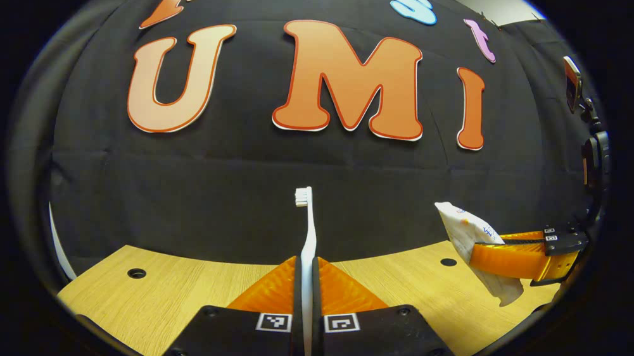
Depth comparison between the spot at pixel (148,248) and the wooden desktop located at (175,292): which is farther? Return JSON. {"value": "spot at pixel (148,248)"}
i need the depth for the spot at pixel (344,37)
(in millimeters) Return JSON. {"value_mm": 387}
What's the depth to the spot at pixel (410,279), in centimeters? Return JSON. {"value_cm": 43}
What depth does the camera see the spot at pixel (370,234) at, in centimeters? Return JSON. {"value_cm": 54}
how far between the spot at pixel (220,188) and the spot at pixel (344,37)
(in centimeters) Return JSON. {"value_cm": 53}
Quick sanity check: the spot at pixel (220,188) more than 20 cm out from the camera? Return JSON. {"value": true}
